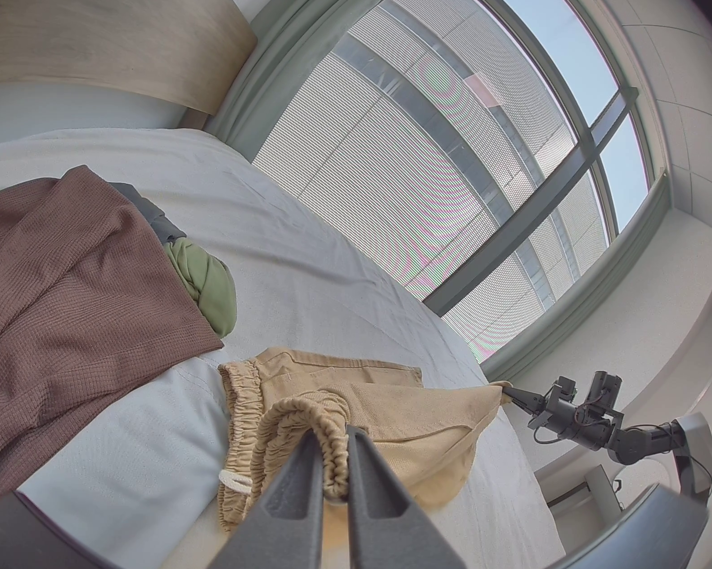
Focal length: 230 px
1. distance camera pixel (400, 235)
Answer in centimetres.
128.9
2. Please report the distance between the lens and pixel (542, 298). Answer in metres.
1.497
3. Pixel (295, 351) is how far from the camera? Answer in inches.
10.3
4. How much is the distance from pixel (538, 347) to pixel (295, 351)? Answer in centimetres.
204.9
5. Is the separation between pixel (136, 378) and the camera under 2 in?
no
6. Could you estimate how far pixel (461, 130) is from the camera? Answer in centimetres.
106.0
